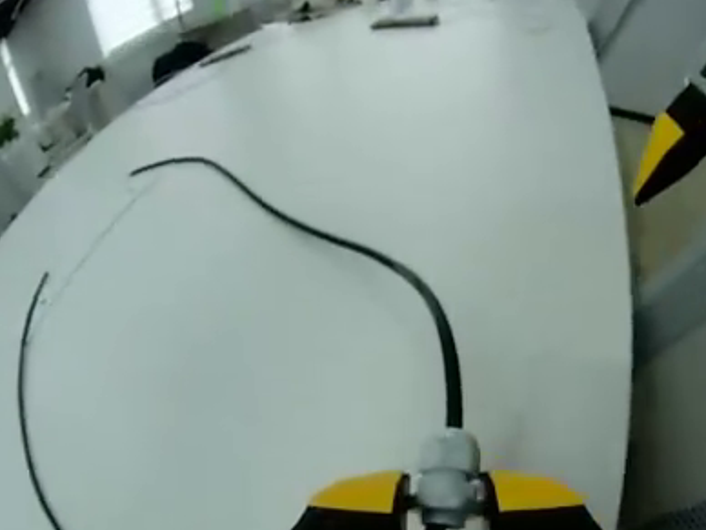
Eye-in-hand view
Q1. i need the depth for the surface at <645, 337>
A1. Close to 192 millimeters.

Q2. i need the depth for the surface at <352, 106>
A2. Close to 500 millimeters.

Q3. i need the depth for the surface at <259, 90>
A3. Close to 661 millimeters.

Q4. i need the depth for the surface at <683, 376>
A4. Close to 156 millimeters.

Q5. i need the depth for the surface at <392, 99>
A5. Close to 495 millimeters.

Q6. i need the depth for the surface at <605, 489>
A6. Close to 140 millimeters.

